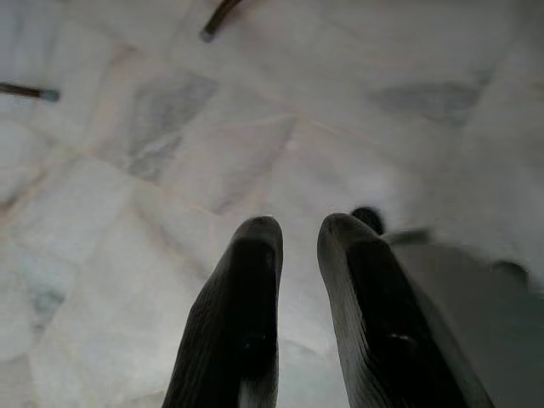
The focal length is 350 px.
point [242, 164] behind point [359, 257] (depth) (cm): 58.4
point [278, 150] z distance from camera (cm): 64.5
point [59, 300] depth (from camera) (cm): 71.9
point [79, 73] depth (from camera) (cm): 77.4
